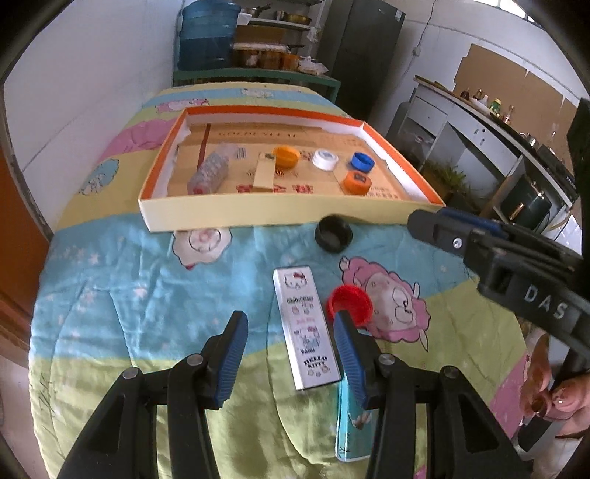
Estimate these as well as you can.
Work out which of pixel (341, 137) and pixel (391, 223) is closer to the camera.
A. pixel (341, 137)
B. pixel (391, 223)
B
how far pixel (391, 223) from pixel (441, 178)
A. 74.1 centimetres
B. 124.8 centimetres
B
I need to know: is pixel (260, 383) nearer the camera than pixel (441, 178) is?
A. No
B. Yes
B
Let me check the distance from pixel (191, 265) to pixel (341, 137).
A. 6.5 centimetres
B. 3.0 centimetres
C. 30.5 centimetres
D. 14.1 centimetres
C
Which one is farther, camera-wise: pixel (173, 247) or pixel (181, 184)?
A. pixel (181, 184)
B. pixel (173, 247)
A
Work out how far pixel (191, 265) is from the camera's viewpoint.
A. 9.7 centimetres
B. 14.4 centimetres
B
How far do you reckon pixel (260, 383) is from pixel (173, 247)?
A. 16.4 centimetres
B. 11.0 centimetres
B
